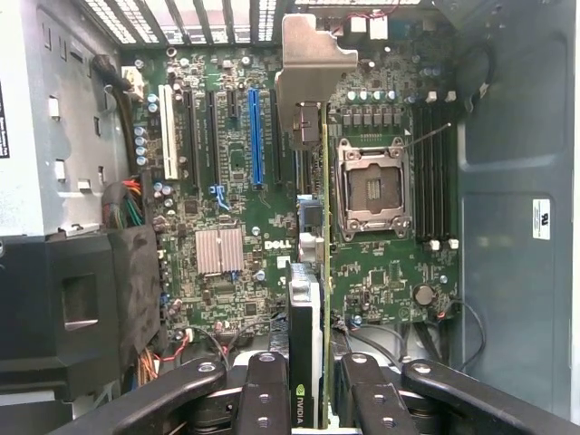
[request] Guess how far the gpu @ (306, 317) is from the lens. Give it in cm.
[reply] 12.0 centimeters.
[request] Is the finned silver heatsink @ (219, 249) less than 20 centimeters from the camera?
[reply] No.
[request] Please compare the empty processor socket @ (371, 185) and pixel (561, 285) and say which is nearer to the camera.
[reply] Pixel (561, 285).
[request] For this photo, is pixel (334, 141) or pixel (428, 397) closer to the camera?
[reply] Pixel (428, 397).
